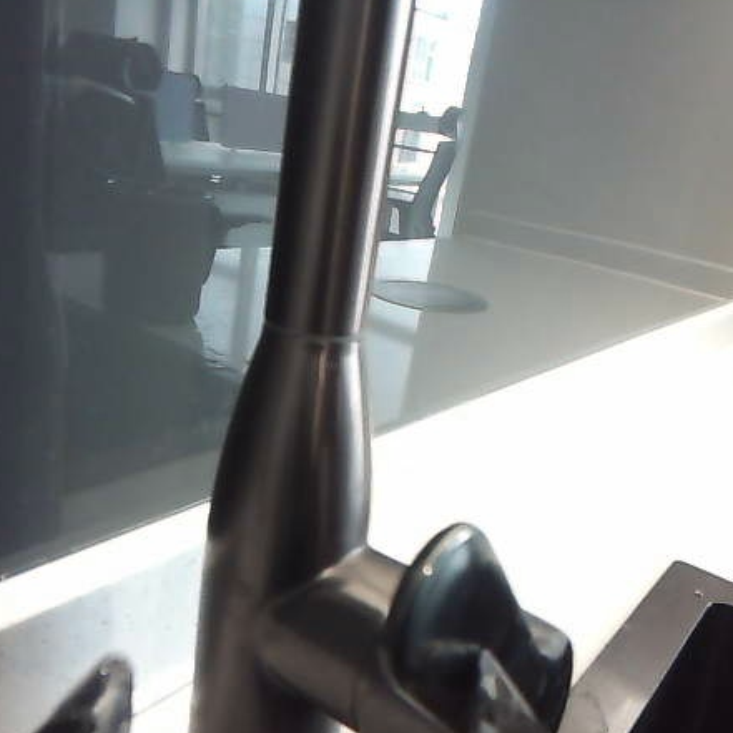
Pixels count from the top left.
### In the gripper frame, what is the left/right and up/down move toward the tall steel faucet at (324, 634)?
Move the gripper 0.002 m left and 0.048 m down.

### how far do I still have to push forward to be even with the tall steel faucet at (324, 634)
It's 0.052 m.

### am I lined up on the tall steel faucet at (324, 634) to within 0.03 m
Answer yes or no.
no

